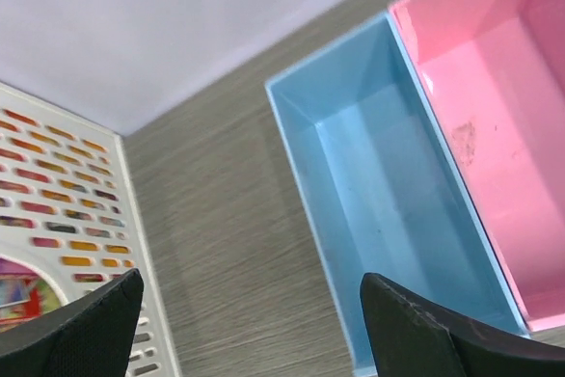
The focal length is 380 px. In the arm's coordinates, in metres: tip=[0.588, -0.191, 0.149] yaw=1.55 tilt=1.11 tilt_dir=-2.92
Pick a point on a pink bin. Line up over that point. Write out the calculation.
Pink bin: at (491, 58)
Where the gripper would land: (336, 288)
Gap right in the image ≈ 0.106 m
Gap up in the image ≈ 0.139 m
Image right, in the arm's axes = (cos(yaw), sin(yaw)) = (cos(1.55), sin(1.55)) = (0.021, 1.000)
Image up, in the arm's axes = (-sin(yaw), cos(yaw)) = (-1.000, 0.021)
Move = gap right × image right + gap up × image up = 0.106 × (0.021, 1.000) + 0.139 × (-1.000, 0.021) = (-0.137, 0.109) m
Goal = tip + move = (0.588, -0.191) + (-0.137, 0.109) = (0.451, -0.082) m
Length of the move = √((-0.137)² + 0.109²) = 0.175 m
Lined up to begin with (within 0.02 m)? 0.175 ≥ 0.02, so no
